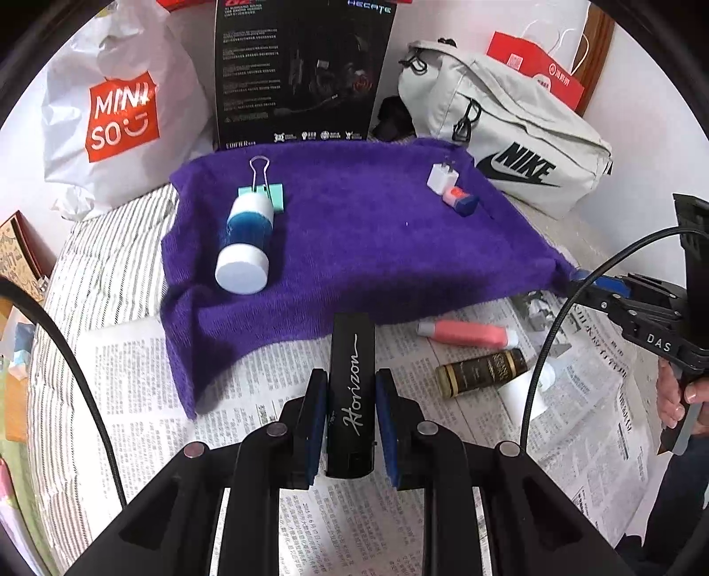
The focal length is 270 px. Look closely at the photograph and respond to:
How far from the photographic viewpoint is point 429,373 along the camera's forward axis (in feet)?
0.568

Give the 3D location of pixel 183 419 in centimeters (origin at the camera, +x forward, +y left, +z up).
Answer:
(13.2, 10.0, -6.7)

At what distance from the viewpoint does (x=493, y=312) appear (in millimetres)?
210

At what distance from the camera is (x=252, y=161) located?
24.3cm

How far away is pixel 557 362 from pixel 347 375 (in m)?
0.205

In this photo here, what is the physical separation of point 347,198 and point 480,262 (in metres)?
0.144

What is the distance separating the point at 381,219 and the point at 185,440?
23.8 cm

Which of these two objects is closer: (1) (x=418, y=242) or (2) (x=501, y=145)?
(1) (x=418, y=242)

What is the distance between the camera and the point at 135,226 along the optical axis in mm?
211

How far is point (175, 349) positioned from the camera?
113 millimetres

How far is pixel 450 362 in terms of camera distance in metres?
0.180

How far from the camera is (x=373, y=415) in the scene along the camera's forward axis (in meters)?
0.108

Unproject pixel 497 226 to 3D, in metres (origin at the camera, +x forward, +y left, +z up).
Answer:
(0.272, -0.171, 0.095)

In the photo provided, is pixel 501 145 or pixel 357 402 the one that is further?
pixel 501 145

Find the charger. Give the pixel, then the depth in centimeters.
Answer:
(442, 177), 27.6 centimeters

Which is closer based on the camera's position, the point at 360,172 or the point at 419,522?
the point at 419,522

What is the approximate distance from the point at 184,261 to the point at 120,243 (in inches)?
5.32

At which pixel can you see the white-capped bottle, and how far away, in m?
(245, 241), 0.164 m

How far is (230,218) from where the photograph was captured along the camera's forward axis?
7.04 inches

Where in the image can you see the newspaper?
(132, 398)
